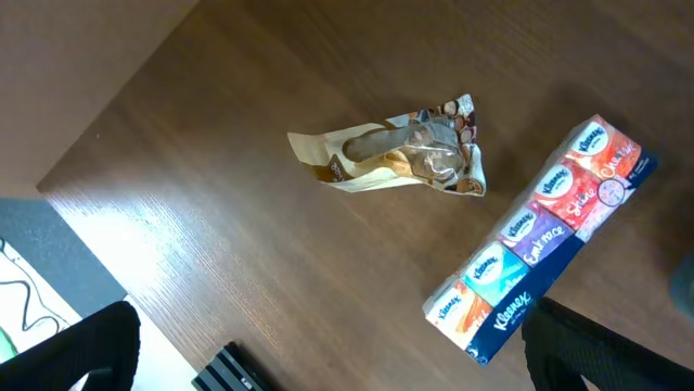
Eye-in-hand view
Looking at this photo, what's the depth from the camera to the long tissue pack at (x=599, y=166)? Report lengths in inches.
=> 13 inches
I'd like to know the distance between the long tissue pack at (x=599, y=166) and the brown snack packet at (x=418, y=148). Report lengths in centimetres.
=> 18 centimetres
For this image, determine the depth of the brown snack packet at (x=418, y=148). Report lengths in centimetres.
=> 38 centimetres
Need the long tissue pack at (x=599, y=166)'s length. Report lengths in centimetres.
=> 26 centimetres
